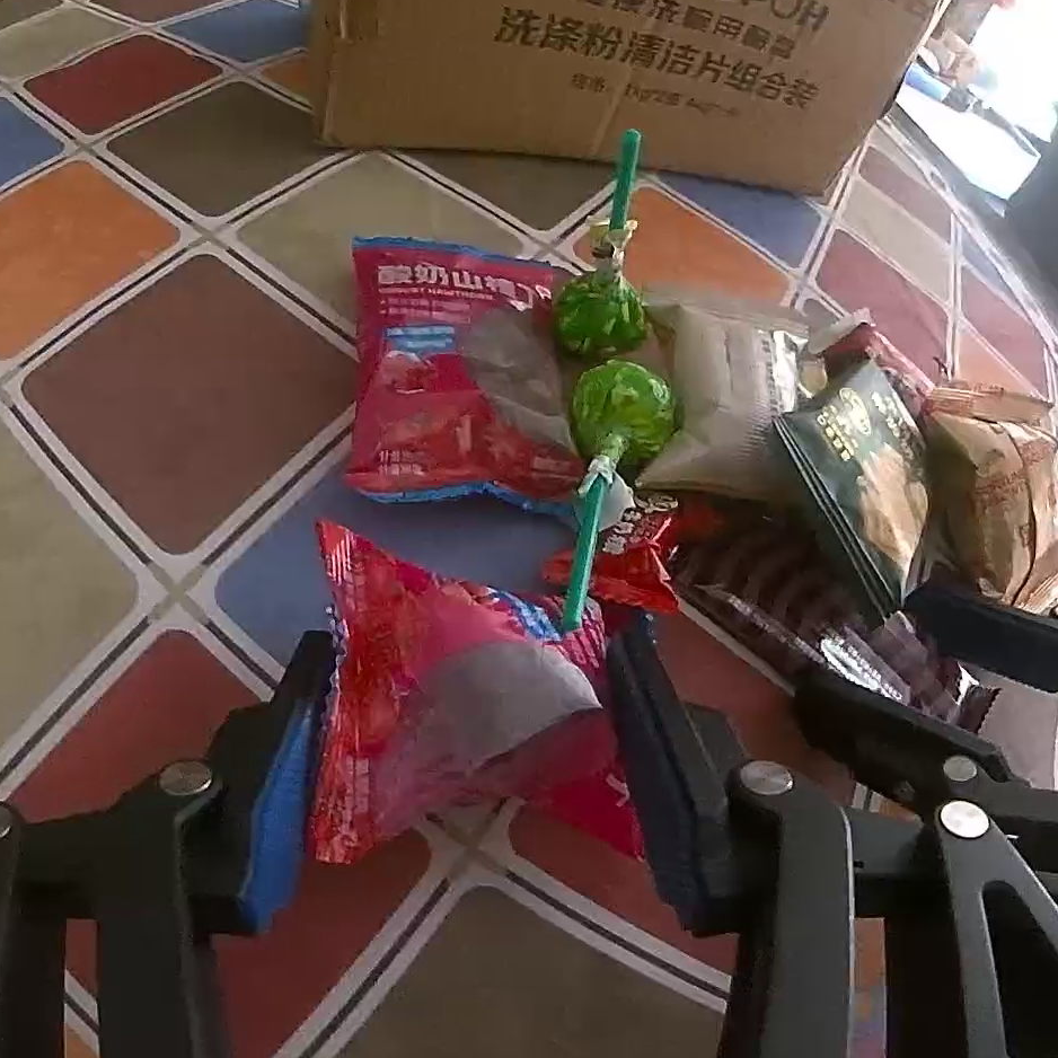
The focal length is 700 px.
Input: Would the red foil snack packet at [459, 384] go between two walls 4 in apart?
Output: Yes.
